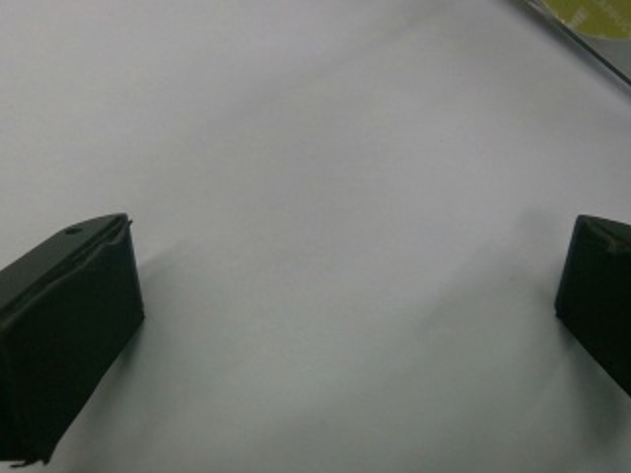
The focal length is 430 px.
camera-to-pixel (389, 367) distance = 92 mm
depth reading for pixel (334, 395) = 90 mm
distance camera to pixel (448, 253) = 102 mm
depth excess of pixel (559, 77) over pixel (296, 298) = 24 mm
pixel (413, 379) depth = 91 mm
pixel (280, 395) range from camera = 90 mm
